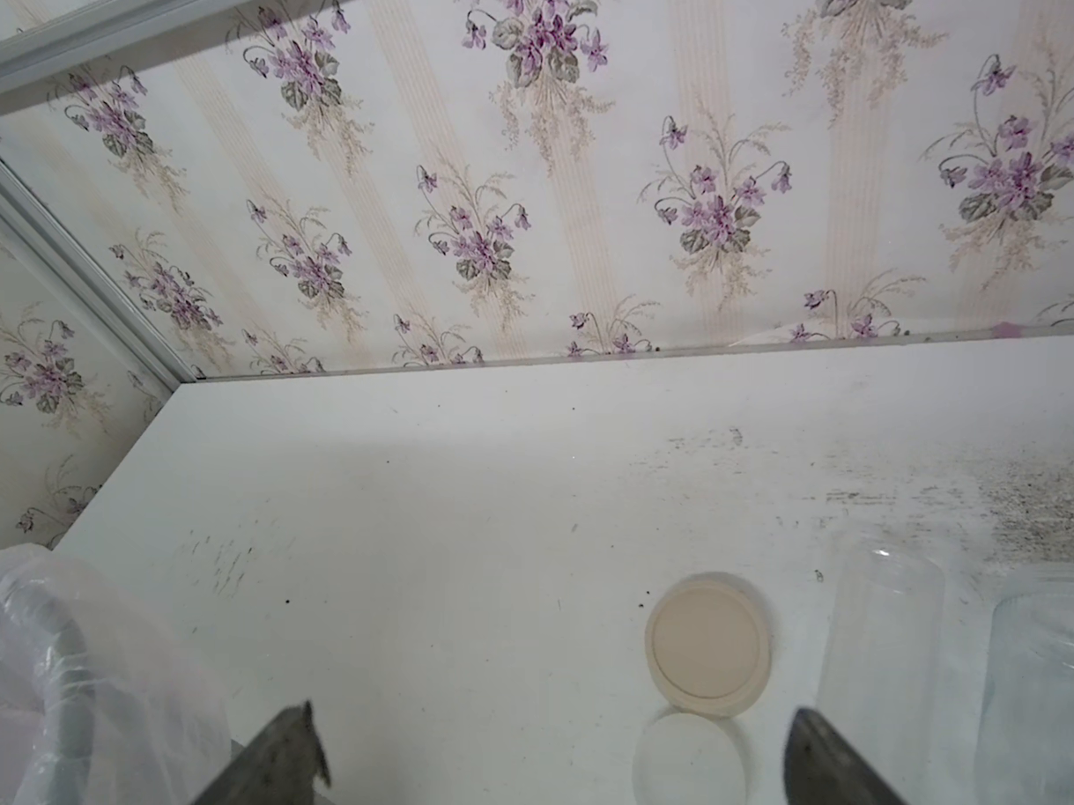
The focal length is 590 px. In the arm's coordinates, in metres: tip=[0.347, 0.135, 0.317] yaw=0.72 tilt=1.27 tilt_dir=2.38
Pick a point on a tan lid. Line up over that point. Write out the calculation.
Tan lid: pixel (707, 646)
Going straight down, the gripper lands: below the picture
Error right in the picture ≈ 0.020 m
Error up in the picture ≈ 0.146 m
Picture right, in the arm's axes = (cos(yaw), sin(yaw)) = (cos(0.72), sin(0.72)) = (0.752, 0.659)
Picture up, in the arm's axes = (-sin(yaw), cos(yaw)) = (-0.659, 0.752)
Move = error right × picture right + error up × picture up = 0.020 × (0.752, 0.659) + 0.146 × (-0.659, 0.752) = (-0.081, 0.123) m
Goal = tip + move = (0.347, 0.135) + (-0.081, 0.123) = (0.266, 0.258) m
Distance to move = √((-0.081)² + 0.123²) = 0.147 m
Already lined up (within 0.02 m)? 0.147 ≥ 0.02, so no
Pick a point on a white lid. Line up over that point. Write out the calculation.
White lid: pixel (690, 780)
Going straight down, the gripper lands: below the picture
Error right in the picture ≈ -0.005 m
Error up in the picture ≈ 0.075 m
Picture right, in the arm's axes = (cos(yaw), sin(yaw)) = (cos(0.72), sin(0.72)) = (0.752, 0.659)
Picture up, in the arm's axes = (-sin(yaw), cos(yaw)) = (-0.659, 0.752)
Move = error right × picture right + error up × picture up = -0.005 × (0.752, 0.659) + 0.075 × (-0.659, 0.752) = (-0.053, 0.053) m
Goal = tip + move = (0.347, 0.135) + (-0.053, 0.053) = (0.294, 0.188) m
Distance to move = √((-0.053)² + 0.053²) = 0.075 m
Already lined up (within 0.02 m)? 0.075 ≥ 0.02, so no
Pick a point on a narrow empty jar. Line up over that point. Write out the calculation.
Narrow empty jar: pixel (878, 638)
Going straight down, the gripper lands: below the picture
Error right in the picture ≈ 0.125 m
Error up in the picture ≈ 0.141 m
Picture right, in the arm's axes = (cos(yaw), sin(yaw)) = (cos(0.72), sin(0.72)) = (0.752, 0.659)
Picture up, in the arm's axes = (-sin(yaw), cos(yaw)) = (-0.659, 0.752)
Move = error right × picture right + error up × picture up = 0.125 × (0.752, 0.659) + 0.141 × (-0.659, 0.752) = (0.001, 0.188) m
Goal = tip + move = (0.347, 0.135) + (0.001, 0.188) = (0.348, 0.323) m
Distance to move = √(0.001² + 0.188²) = 0.188 m
Already lined up (within 0.02 m)? 0.188 ≥ 0.02, so no
